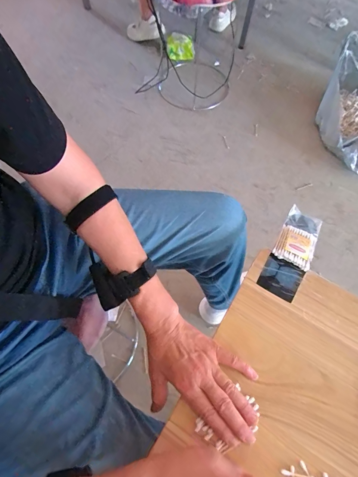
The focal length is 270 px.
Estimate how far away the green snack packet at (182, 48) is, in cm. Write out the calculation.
Endpoints: (178, 32), (178, 61)
Actual size ≈ 15.1 cm
Size in pixels = 61 - 32 = 29 px
Distance from the camera = focal length · actual size / size in pixels = 270 · 15.1 / 29 = 140.6 cm
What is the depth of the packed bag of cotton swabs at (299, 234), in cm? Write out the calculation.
Endpoints: (308, 216), (288, 262)
Actual size ≈ 8.8 cm
Size in pixels = √((308 - 288)² + (262 - 216)²) = 50 px
Distance from the camera = focal length · actual size / size in pixels = 270 · 8.8 / 50 = 47.5 cm
